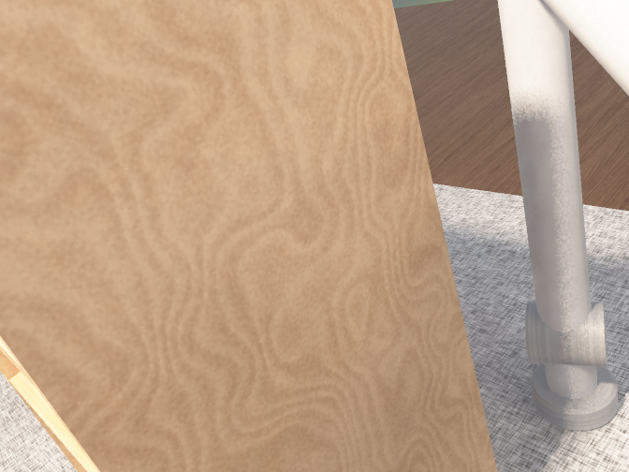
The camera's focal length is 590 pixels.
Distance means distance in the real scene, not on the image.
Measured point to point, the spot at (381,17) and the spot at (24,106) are 22 cm apart.
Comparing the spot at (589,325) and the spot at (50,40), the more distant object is the spot at (589,325).
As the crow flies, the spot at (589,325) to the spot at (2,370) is 59 cm.
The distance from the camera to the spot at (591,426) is 69 cm.
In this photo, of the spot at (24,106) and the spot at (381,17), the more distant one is the spot at (381,17).
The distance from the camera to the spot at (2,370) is 54 cm.
